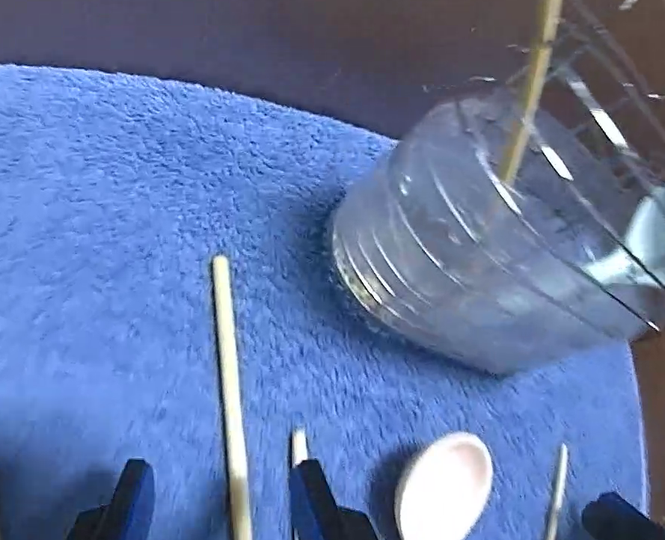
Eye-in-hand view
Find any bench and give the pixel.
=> No bench visible.
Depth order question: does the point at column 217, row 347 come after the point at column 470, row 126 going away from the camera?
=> Yes.
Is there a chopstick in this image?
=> Yes.
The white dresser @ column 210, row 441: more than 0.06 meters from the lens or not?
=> No white dresser in view.
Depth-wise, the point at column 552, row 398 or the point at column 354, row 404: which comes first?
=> point at column 354, row 404
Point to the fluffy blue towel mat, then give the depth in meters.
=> column 5, row 205, 0.144 meters
